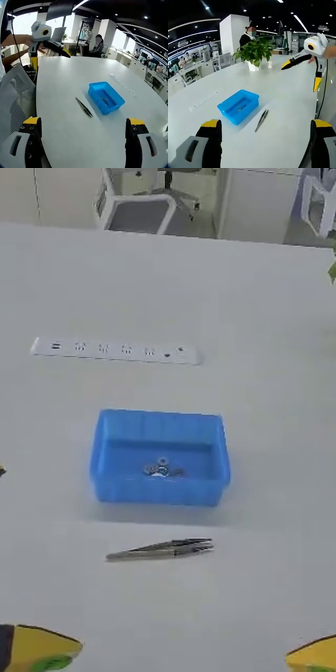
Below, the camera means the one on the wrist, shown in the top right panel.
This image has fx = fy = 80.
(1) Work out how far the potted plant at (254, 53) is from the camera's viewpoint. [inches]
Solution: 25.7 inches
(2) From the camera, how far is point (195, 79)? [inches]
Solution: 111.2 inches
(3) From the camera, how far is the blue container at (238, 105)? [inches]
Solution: 15.7 inches
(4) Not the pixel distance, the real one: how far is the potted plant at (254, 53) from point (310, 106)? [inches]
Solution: 22.2 inches
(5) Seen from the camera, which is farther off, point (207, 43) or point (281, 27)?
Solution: Point (207, 43)
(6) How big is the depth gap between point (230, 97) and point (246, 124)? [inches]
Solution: 3.8 inches
